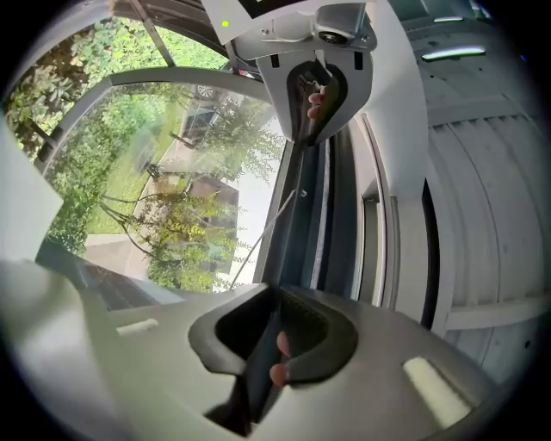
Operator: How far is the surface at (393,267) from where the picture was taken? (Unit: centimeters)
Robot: Around 20 cm
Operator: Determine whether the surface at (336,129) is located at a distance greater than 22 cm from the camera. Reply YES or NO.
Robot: NO
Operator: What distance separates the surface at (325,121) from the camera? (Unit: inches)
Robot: Around 4 in
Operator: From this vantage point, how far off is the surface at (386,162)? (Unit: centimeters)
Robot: Around 42 cm
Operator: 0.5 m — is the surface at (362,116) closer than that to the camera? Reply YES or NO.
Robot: YES
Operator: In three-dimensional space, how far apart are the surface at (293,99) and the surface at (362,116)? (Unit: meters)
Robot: Around 0.37 m
